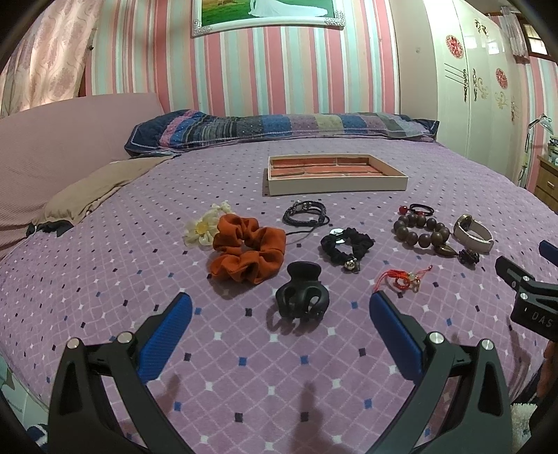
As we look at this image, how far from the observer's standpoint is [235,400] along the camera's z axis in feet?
0.419

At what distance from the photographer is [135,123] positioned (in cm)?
117.5

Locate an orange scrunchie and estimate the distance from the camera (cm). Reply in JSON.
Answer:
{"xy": [248, 253], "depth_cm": 21.3}

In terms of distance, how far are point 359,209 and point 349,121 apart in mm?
1086

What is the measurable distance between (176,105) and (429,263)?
7.017 ft

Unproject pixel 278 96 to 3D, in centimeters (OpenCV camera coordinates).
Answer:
(-1.2, -115.0, 161.3)

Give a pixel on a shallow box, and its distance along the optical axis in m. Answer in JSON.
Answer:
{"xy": [335, 187], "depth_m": 0.444}

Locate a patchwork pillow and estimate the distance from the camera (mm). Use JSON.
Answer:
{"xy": [279, 129], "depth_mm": 1170}

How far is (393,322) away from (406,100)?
2.168 meters

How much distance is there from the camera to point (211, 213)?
0.306 m

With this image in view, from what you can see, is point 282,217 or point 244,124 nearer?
point 282,217

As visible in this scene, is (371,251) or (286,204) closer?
(371,251)

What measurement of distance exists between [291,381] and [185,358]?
96 millimetres

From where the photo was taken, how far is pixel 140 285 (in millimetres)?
223

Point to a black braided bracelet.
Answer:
(305, 213)

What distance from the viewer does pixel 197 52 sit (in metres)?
1.332

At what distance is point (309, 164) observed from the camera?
64.5cm

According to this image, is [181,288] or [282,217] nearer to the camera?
[181,288]

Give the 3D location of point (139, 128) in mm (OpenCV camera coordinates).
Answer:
(-971, -699, 1142)

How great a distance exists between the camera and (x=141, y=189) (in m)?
0.602

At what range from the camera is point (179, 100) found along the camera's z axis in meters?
1.562

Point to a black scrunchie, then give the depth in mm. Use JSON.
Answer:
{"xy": [345, 244], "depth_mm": 281}
